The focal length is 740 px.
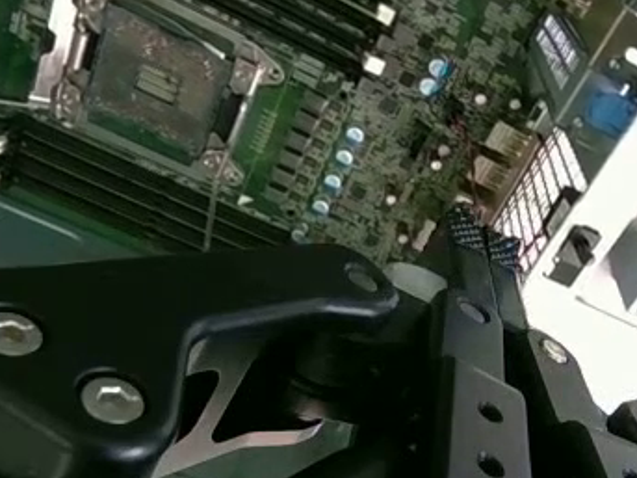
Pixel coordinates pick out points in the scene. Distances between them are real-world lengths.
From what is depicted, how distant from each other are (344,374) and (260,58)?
10.33 inches

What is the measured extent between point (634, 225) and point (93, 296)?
0.344 meters

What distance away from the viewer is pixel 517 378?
0.113 metres

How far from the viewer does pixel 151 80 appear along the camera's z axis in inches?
14.14

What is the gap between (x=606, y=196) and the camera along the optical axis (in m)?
0.196

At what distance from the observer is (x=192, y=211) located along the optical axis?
38.5cm

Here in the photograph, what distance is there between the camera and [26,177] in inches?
15.33

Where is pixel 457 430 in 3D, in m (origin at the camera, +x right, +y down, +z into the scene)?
(0.016, 0.022, 0.082)

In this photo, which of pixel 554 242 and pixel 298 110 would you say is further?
pixel 298 110

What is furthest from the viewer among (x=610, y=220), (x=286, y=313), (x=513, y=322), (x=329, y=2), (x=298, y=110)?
(x=298, y=110)

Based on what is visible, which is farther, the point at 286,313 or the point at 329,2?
the point at 329,2

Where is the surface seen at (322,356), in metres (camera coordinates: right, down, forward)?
(0.001, 0.017, 0.106)

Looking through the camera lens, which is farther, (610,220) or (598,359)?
(598,359)

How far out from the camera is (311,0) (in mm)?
332

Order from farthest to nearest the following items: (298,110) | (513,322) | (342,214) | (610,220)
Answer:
(342,214) → (298,110) → (610,220) → (513,322)

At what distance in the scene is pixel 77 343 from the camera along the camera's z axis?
79mm

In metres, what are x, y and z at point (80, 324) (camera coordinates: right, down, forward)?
(-0.025, 0.009, 0.082)

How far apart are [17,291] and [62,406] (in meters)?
0.018

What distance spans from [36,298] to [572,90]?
19.1 cm

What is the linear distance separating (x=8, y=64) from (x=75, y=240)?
3.44 inches

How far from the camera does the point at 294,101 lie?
1.161ft

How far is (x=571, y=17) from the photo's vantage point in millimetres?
270

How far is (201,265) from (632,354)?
0.375 meters
